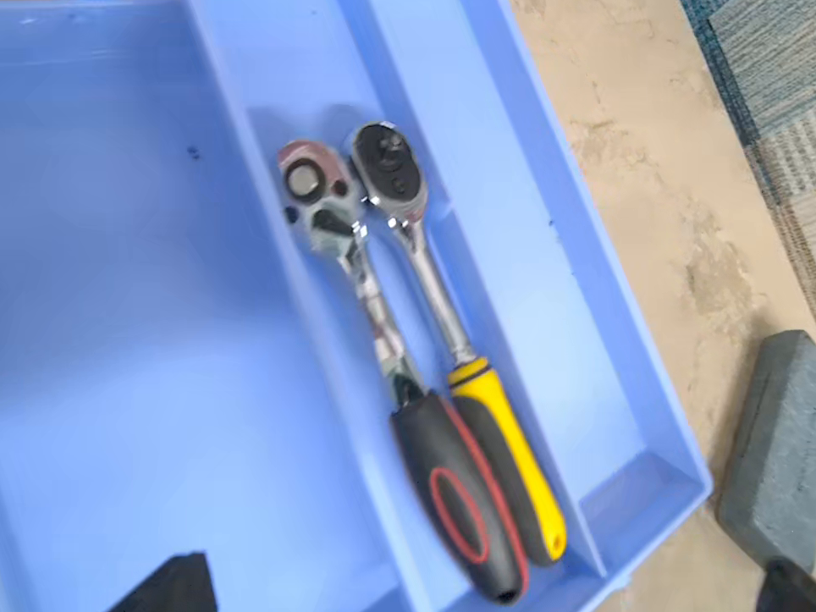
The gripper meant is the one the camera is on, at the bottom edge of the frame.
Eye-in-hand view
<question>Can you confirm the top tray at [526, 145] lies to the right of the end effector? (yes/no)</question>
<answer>Yes</answer>
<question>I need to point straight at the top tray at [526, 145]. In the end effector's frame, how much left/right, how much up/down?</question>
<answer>Right 2.2 centimeters and up 2.2 centimeters</answer>
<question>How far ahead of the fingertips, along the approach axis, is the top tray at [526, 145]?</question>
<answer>About 17.8 centimeters</answer>
